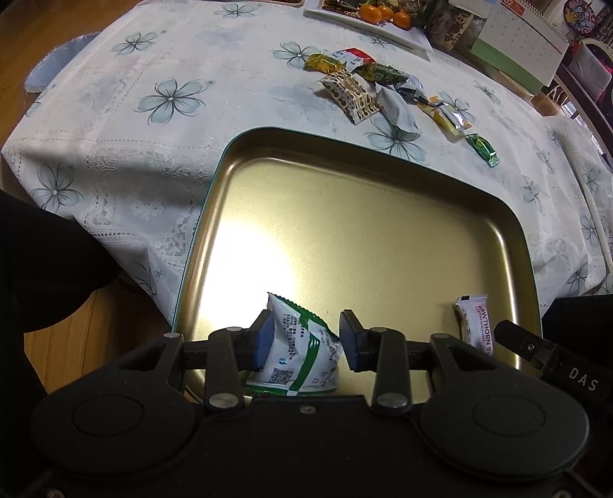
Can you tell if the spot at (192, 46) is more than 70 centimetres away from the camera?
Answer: no
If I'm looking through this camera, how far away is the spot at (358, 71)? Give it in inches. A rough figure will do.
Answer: 13 inches
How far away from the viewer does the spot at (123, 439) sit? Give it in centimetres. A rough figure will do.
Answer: 4 centimetres
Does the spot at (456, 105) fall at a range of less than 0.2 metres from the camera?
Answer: no
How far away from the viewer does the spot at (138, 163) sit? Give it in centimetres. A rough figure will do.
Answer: 22 centimetres
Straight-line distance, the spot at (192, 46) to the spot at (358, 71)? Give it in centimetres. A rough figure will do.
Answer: 23 centimetres
